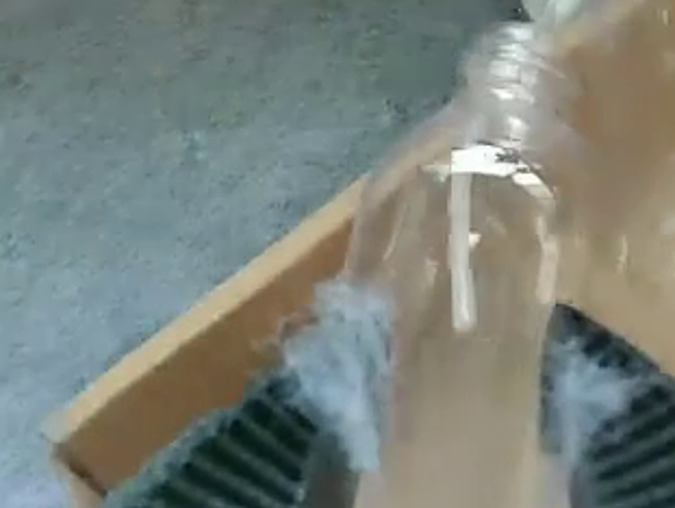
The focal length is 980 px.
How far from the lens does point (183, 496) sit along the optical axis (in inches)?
3.92

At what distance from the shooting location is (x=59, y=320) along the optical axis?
208mm

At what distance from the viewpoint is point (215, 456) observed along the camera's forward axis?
10.5 cm

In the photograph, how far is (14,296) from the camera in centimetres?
21.5

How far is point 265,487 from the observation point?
0.335 ft

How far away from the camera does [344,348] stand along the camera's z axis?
111 mm
